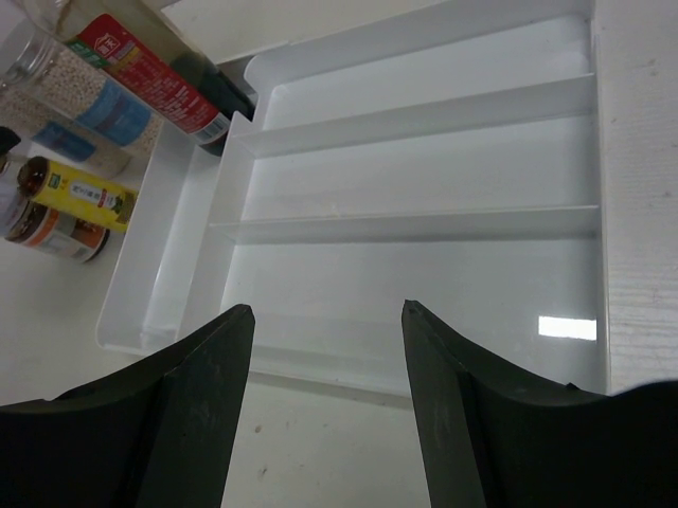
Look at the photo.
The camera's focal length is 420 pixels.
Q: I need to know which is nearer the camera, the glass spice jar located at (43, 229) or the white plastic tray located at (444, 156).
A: The white plastic tray is closer to the camera.
